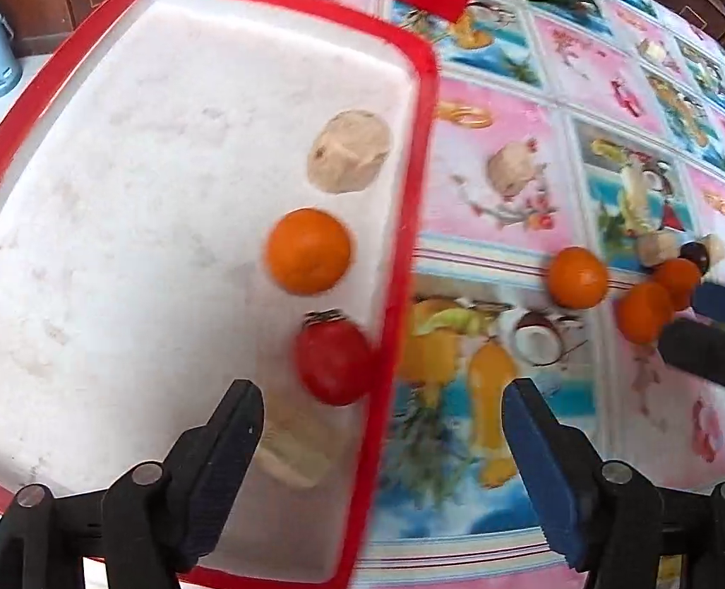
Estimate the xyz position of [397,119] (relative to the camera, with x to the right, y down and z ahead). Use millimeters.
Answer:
(20, -104, 242)

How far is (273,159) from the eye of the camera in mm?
208

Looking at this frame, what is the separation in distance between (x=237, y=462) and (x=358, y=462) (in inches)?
3.11

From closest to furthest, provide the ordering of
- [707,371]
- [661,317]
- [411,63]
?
[707,371], [661,317], [411,63]

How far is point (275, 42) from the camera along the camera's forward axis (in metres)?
0.238

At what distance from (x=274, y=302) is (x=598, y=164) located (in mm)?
252

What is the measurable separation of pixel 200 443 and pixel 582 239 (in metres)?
0.247

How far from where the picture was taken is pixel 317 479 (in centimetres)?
14.2

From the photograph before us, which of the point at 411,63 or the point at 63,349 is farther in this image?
the point at 411,63

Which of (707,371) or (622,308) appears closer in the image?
(707,371)

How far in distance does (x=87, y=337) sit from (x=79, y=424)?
0.036 meters

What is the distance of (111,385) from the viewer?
0.153 m

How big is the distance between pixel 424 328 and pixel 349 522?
9.6 centimetres

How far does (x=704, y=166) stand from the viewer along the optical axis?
1.071ft

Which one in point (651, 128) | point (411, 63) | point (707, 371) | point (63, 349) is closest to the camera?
point (707, 371)

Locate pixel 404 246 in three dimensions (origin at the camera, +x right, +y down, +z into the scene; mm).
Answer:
(18, -21, 191)

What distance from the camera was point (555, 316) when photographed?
0.731 ft

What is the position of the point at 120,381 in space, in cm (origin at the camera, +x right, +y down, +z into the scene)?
(-9.8, 3.6, 15.4)

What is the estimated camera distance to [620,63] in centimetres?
35.3

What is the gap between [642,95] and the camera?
0.339 meters

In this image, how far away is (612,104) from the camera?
1.030 feet

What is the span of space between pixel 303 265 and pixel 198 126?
0.104 meters

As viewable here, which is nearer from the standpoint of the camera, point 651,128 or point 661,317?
point 661,317
